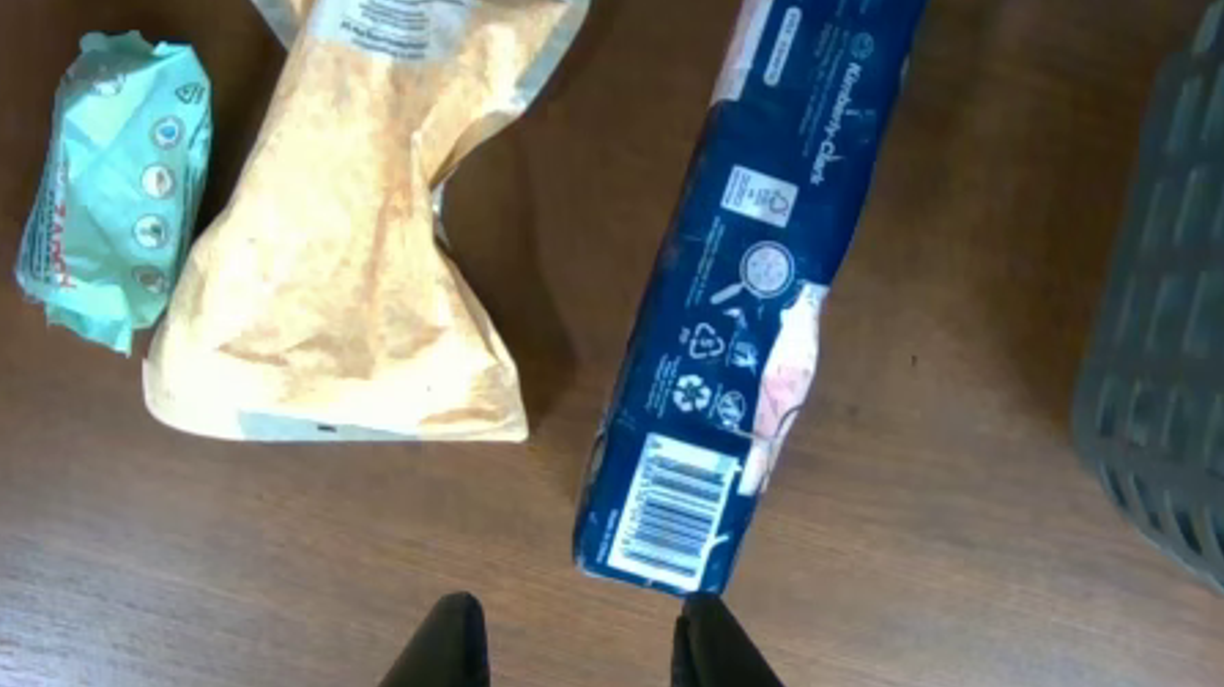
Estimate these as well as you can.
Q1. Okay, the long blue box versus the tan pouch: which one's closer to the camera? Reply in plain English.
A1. Looks like the long blue box.

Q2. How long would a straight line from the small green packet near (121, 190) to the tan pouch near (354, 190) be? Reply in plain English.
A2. About 83 millimetres.

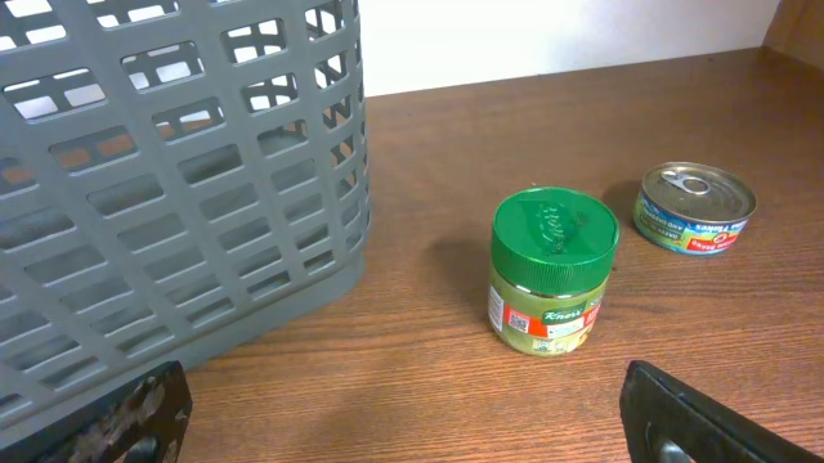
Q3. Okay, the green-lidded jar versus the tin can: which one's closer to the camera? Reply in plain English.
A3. Looks like the green-lidded jar.

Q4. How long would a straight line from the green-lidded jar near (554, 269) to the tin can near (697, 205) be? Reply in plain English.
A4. About 176 millimetres.

